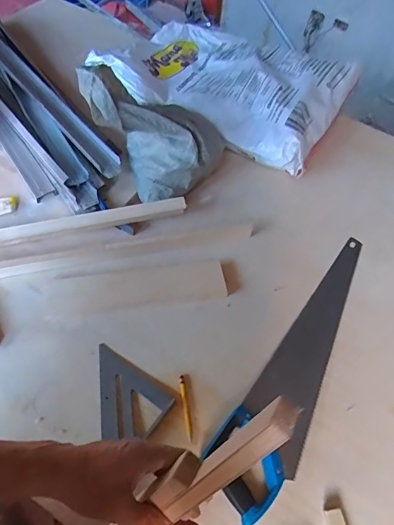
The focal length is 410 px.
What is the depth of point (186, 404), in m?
0.719
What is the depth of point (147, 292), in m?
0.836
